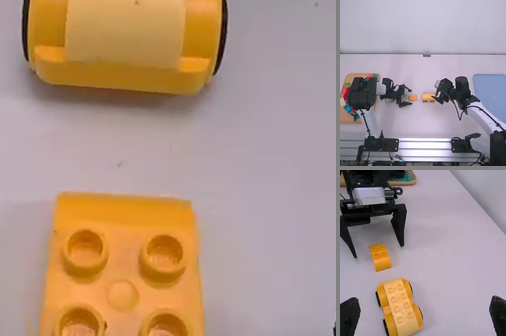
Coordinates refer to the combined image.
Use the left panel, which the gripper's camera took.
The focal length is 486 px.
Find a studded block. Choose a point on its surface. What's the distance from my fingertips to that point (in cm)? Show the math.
Where the fingertips would meet: pixel (105, 312), depth ≈ 9.5 cm
Studded block: pixel (121, 311), depth ≈ 9.2 cm
Forward = object depth - fingertip depth = 9.2 - 9.5 = -0.3 cm
Right of the fingertips ≈ 0.3 cm
Down from the fingertips ≈ -0.1 cm
Total distance = √(forward² + right² + down²) = √((-0.3)² + 0.3² + (-0.1)²) = 0.4 cm
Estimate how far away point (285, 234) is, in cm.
12.9
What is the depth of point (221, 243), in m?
0.126
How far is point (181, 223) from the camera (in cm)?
10.5
